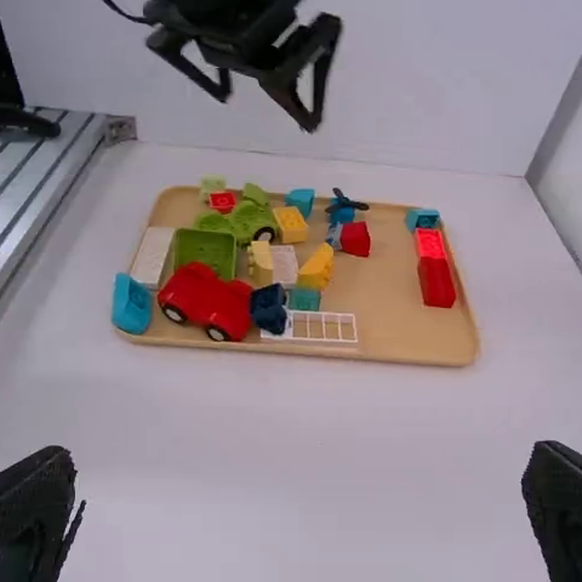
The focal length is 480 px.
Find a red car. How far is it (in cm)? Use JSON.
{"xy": [197, 297], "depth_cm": 46.2}
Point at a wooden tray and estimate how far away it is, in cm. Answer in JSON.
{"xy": [375, 287], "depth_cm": 55.1}
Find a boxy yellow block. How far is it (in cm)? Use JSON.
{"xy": [294, 227], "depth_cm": 57.9}
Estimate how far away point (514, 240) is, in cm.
65.1
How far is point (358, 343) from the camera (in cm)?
48.5
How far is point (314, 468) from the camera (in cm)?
39.4
